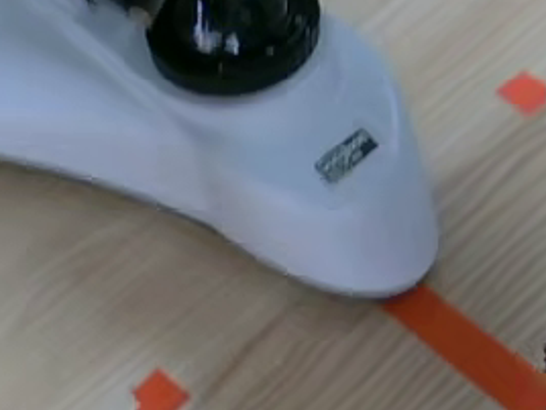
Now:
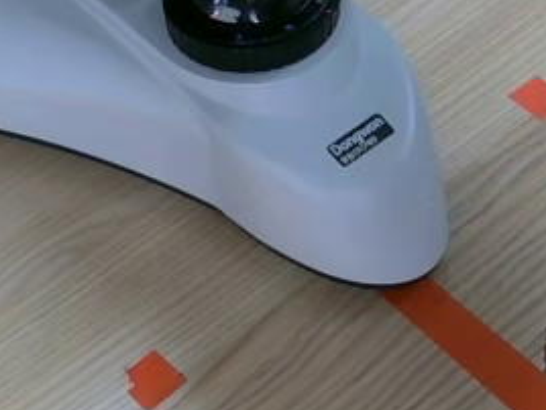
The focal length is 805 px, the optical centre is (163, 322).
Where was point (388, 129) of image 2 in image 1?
[372, 143]
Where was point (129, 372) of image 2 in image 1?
[135, 392]
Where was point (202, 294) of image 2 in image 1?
[202, 310]
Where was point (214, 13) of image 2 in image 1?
[196, 42]
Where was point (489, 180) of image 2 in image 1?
[479, 179]
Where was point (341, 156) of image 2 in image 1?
[328, 172]
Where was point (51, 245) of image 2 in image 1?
[53, 269]
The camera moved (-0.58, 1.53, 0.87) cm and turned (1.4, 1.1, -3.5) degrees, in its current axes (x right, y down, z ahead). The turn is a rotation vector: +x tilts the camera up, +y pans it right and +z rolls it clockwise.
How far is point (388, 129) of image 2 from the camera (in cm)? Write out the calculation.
In image 1: (372, 143)
Lens distortion: small
With the camera's turn undone = (372, 143) rotated by (-1.4, -1.1, 3.5) degrees = (364, 177)
Parallax in y = 177 - 129 = 48 px
Pixels from centre = 177 - 322 = -145 px
Depth = (focal length * move down - pixels from centre * move ahead) / parallax = (805 * 1.53 - (-145) * 0.87) / 48 = (1231.65 - (-126.15)) / 48 = 1357.8 / 48 = 28.3 cm
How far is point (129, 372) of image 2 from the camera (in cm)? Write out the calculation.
In image 1: (135, 392)
Lens distortion: small
With the camera's turn undone = (135, 392) rotated by (-1.4, -1.1, 3.5) degrees = (115, 410)
Parallax in y = 410 - 372 = 38 px
Pixels from centre = 410 - 322 = 88 px
Depth = (focal length * move down - pixels from centre * move ahead) / parallax = (805 * 1.53 - 88 * 0.87) / 38 = (1231.65 - 76.56) / 38 = 1155.09 / 38 = 30.4 cm
